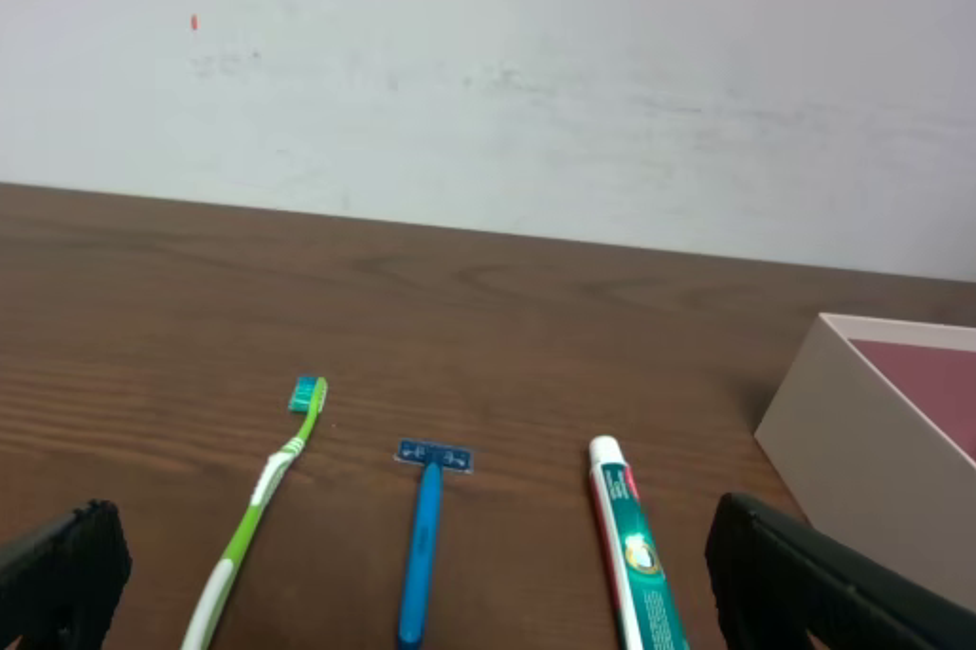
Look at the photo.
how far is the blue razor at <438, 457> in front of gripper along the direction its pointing 19.0 centimetres along the approach axis.
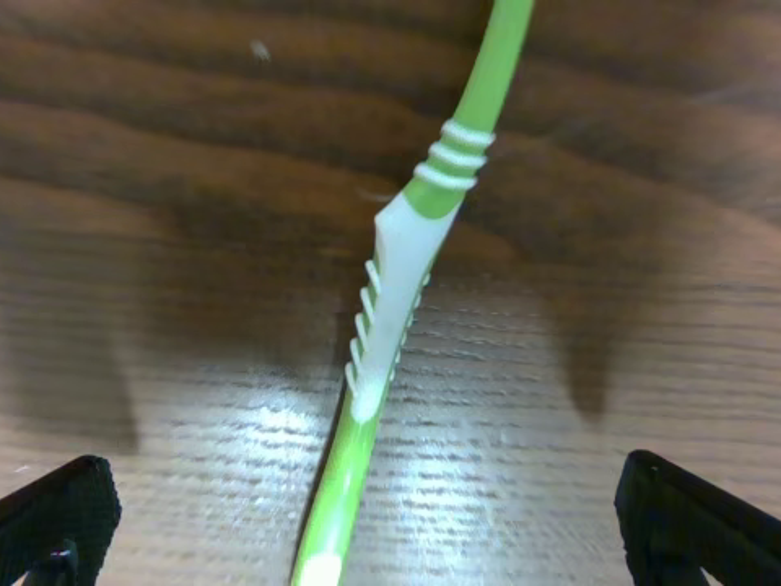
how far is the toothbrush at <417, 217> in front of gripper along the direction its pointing 0.7 centimetres along the approach axis.
